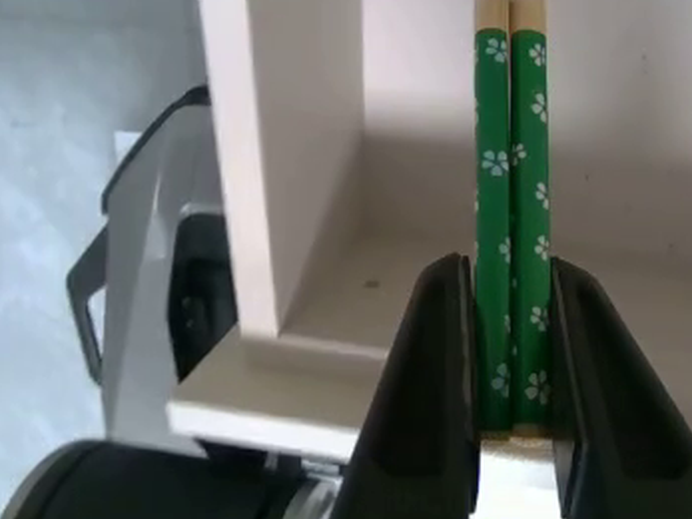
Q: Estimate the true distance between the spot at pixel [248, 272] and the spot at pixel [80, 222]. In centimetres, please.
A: About 78.9 cm
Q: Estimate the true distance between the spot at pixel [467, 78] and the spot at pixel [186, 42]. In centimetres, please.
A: About 54.2 cm
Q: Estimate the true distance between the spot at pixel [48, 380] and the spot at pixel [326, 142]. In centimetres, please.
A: About 105.9 cm
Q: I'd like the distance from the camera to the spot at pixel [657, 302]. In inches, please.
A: About 12.5 in
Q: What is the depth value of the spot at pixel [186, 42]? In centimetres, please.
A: About 80.4 cm
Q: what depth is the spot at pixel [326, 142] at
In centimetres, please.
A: About 31.5 cm
